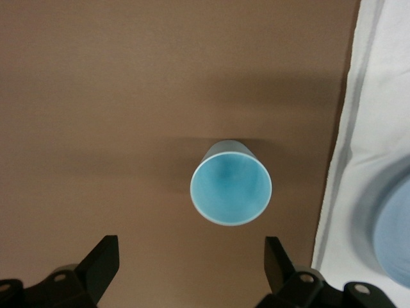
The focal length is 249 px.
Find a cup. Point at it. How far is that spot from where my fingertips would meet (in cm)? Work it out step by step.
Where the fingertips would meet: at (191, 250), depth ≈ 16.4 cm
Cup: at (230, 192), depth ≈ 29.7 cm
Ahead = object depth − fingertip depth = 29.7 − 16.4 = 13.3 cm
Right of the fingertips ≈ 3.9 cm
Down from the fingertips ≈ -2.0 cm
Total distance = √(ahead² + right² + down²) = √(13.3² + 3.9² + (-2.0)²) = 14.0 cm
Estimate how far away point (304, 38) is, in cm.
26.3
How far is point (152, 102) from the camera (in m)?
0.289
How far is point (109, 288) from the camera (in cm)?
37.7
